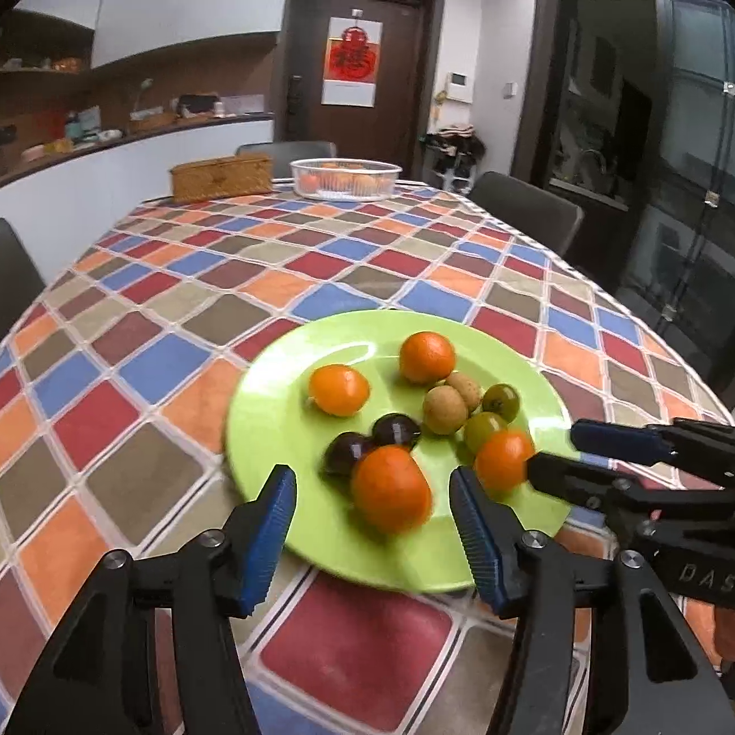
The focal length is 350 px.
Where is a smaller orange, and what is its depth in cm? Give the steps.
Position in the image: (337, 389)
Edge pixels: (314, 370), (361, 407)
Size in the image = √((361 − 314)² + (407 − 370)²) = 60 px
Physical size ≈ 3.5 cm
Distance = focal length × physical size ÷ size in the image = 350 × 3.5 ÷ 60 = 20.4 cm
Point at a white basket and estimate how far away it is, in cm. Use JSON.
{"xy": [331, 180], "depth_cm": 64.6}
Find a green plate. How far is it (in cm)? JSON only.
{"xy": [274, 424], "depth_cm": 19.4}
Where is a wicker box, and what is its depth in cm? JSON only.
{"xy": [236, 174], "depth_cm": 66.7}
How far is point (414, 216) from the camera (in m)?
0.621
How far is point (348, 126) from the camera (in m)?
1.795
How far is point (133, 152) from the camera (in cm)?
114.8
